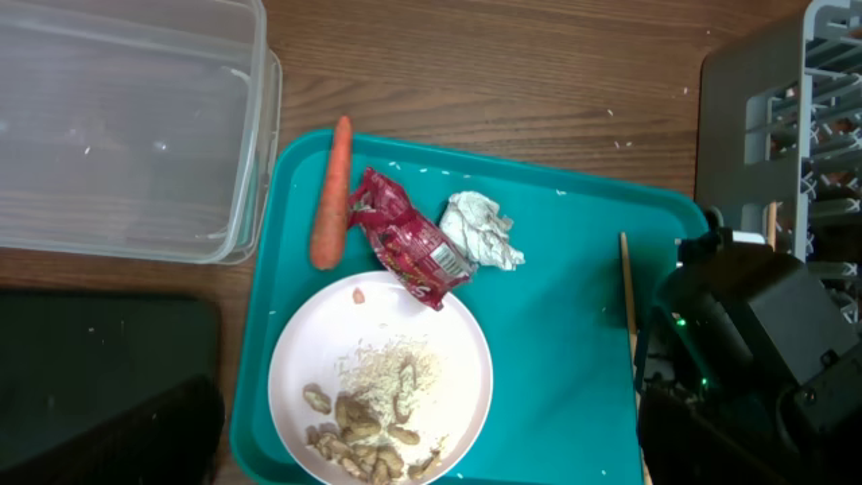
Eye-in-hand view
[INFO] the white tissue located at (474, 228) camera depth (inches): 14.3
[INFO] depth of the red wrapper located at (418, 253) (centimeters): 37.2
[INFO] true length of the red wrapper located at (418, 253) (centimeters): 11.5
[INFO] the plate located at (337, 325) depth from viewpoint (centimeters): 37.5
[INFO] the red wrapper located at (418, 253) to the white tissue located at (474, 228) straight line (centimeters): 5.2
